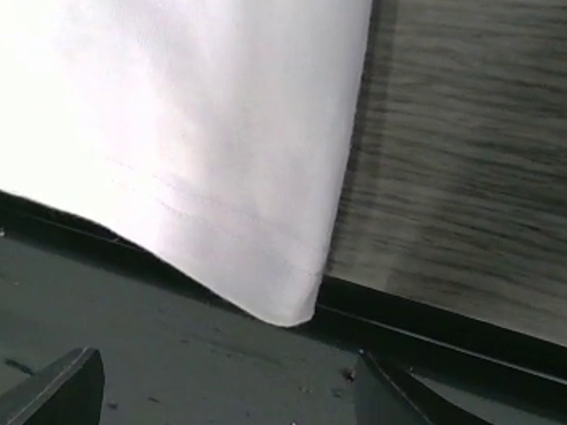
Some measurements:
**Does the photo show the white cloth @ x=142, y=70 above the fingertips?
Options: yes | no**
yes

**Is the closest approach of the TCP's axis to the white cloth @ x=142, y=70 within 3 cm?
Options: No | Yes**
No

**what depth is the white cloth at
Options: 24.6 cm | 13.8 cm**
13.8 cm

